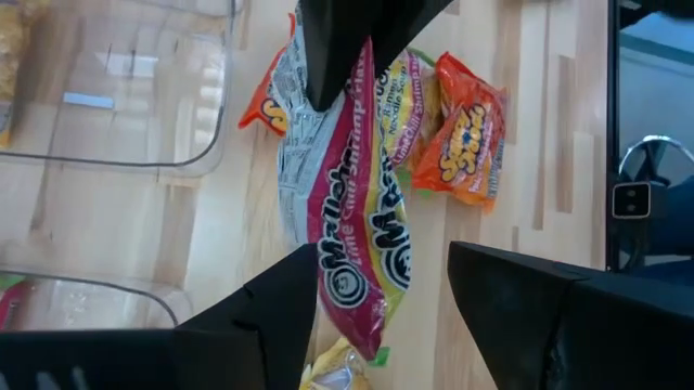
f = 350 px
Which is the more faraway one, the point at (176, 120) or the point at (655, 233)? The point at (655, 233)
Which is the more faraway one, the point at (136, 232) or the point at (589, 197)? The point at (589, 197)
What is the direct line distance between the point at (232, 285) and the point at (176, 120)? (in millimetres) Roughly 164mm
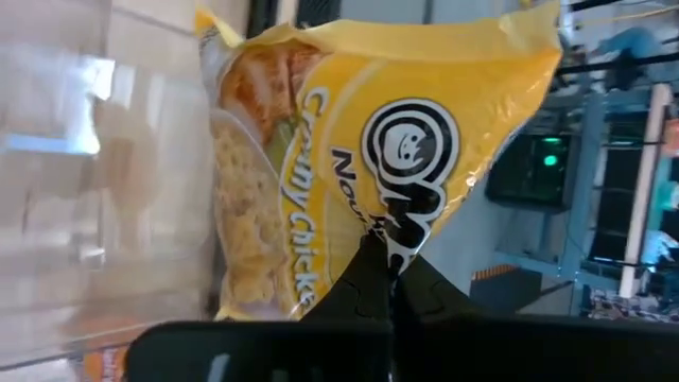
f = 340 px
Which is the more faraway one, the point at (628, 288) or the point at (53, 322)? The point at (628, 288)
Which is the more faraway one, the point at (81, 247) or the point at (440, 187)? The point at (81, 247)
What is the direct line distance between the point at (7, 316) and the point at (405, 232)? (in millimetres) Roughly 270mm
